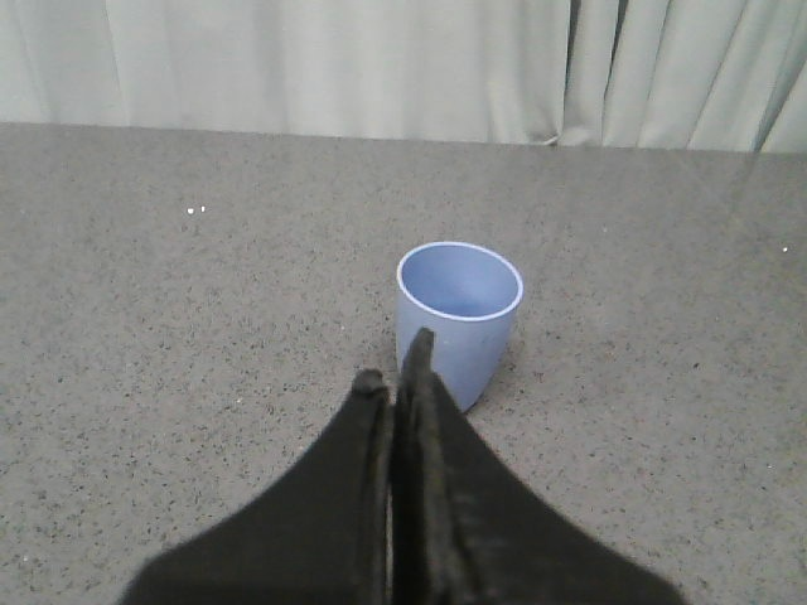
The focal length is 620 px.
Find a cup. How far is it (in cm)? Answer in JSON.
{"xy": [460, 290], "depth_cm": 42.9}
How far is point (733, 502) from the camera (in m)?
0.39
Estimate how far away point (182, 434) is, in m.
0.40
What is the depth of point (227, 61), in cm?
69.3
